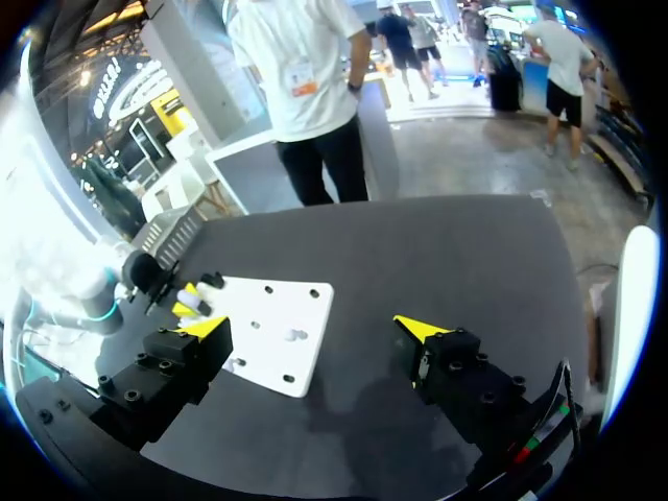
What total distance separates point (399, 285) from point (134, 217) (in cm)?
310.4

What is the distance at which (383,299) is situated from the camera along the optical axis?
0.872 feet

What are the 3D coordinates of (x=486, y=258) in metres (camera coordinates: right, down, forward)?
(0.219, 0.019, 0.232)

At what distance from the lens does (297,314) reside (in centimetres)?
28.9

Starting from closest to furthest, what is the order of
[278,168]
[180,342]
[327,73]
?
[180,342], [327,73], [278,168]

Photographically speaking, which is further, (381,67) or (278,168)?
(381,67)

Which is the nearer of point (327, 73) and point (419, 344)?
point (419, 344)

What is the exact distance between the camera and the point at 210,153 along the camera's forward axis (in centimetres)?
132.3

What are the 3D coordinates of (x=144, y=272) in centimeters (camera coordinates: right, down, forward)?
(-32.7, 5.4, 31.2)

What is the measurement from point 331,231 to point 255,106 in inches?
128.88

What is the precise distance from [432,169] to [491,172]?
1.581ft

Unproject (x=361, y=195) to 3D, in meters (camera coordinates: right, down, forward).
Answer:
(0.186, -0.222, 0.990)

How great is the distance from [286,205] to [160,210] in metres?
1.134

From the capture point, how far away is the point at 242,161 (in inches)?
63.63

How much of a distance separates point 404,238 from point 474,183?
1.375m

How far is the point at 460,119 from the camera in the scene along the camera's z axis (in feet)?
6.104

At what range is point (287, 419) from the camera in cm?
20.0

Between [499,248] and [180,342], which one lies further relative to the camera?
[499,248]

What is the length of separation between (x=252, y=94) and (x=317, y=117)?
9.196ft

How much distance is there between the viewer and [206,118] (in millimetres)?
2335

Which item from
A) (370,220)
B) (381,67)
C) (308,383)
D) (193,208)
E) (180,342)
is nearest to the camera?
(180,342)

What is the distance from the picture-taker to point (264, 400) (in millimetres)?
225

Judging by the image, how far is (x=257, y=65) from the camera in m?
0.605
